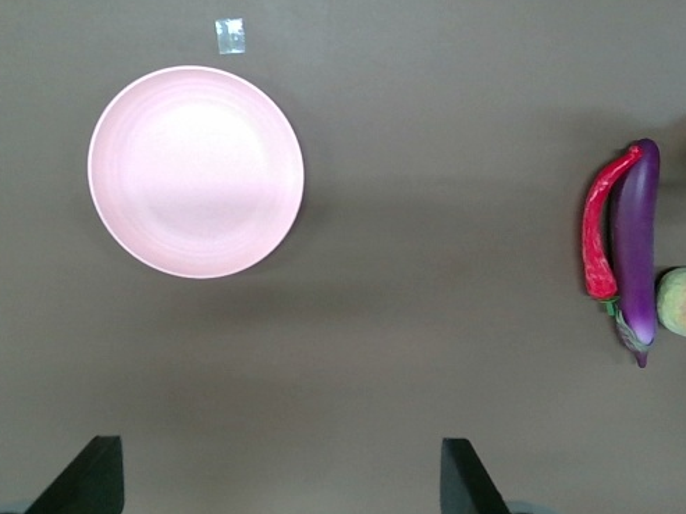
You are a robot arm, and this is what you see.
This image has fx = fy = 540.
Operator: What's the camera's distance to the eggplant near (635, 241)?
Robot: 55.4 cm
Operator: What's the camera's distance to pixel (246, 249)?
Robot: 52.9 cm
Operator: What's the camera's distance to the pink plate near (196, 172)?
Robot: 51.3 cm
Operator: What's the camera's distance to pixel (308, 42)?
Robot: 49.6 cm
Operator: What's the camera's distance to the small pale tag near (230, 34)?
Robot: 48.7 cm
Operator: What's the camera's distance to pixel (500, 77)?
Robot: 52.3 cm
